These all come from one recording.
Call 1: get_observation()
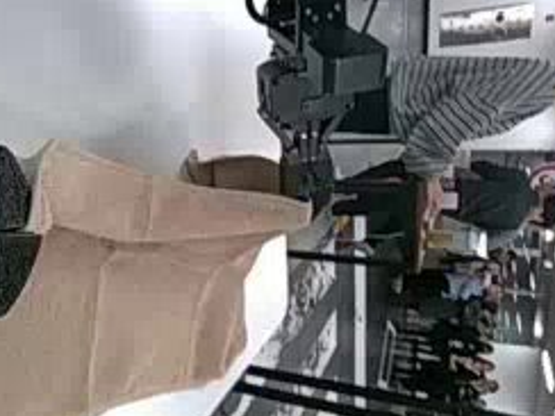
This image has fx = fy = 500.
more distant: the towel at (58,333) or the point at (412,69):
the point at (412,69)
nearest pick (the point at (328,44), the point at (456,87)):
the point at (328,44)
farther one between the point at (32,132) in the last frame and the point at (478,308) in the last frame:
the point at (478,308) in the last frame
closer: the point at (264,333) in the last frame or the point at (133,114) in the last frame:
the point at (133,114) in the last frame
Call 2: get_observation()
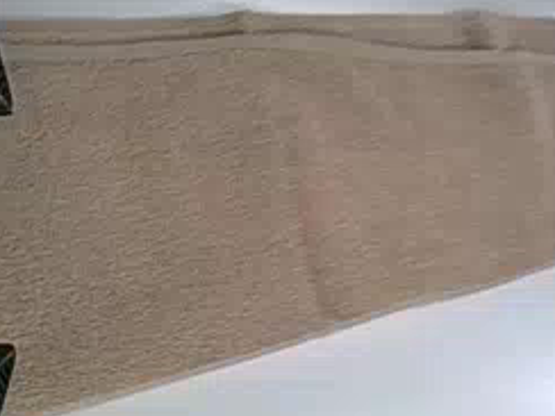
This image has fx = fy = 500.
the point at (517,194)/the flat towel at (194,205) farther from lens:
the point at (517,194)
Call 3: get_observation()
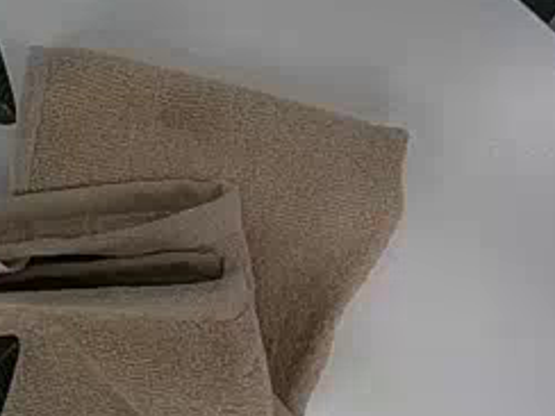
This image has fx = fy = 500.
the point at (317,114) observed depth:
234 mm
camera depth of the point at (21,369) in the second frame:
181 mm
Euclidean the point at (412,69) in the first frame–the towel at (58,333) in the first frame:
1904 mm
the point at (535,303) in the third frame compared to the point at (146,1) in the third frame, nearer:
the point at (146,1) in the third frame
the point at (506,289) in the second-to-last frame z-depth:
342 mm
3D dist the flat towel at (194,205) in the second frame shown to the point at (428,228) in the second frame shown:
151 mm
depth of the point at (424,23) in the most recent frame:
244 mm
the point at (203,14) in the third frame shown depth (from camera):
220 mm
